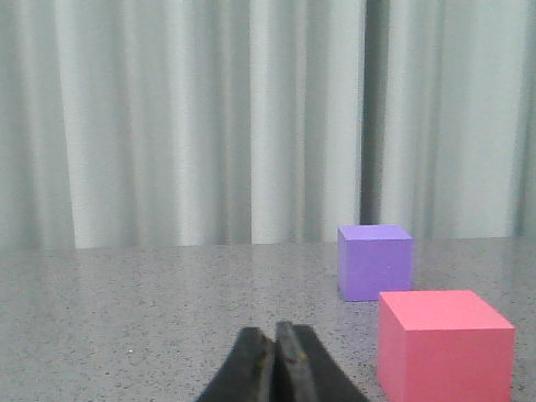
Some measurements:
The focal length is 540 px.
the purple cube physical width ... 6.9 cm
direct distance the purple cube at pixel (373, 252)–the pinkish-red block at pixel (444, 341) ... 20.4 cm
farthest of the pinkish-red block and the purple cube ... the purple cube
